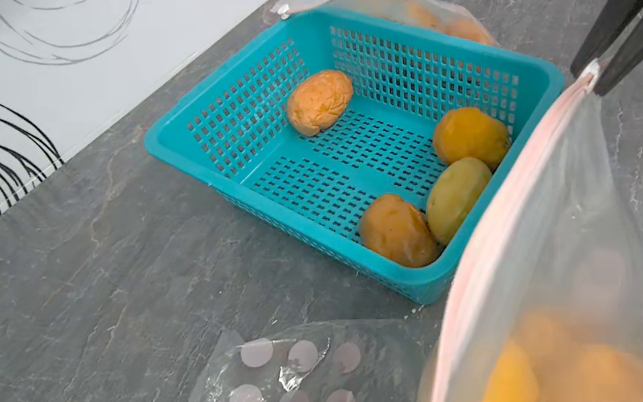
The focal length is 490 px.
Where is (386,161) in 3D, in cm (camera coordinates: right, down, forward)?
(7.9, -4.2, 55.8)

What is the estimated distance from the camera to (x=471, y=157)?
1.525 ft

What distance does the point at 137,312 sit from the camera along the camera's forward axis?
53.5cm

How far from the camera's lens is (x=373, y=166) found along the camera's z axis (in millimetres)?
561

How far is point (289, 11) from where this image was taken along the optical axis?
59.6 cm

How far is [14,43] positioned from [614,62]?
2.205ft

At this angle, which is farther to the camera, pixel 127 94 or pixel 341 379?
pixel 127 94

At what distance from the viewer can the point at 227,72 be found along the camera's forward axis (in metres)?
0.567

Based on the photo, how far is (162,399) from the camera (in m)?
0.468

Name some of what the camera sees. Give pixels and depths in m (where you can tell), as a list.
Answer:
- zipper bag (565,201)
- basket (233,104): 0.580 m
- tabletop (36,353): 0.540 m

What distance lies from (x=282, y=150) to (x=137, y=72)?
0.280 m

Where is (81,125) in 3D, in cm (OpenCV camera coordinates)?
(-30.6, -9.6, 73.8)

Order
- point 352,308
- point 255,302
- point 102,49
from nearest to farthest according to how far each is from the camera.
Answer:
point 352,308, point 255,302, point 102,49

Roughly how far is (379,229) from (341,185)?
12.8 cm

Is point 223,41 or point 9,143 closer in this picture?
point 9,143

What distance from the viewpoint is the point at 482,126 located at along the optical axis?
0.462 meters

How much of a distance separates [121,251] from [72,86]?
248 millimetres

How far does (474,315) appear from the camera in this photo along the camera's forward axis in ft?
0.333
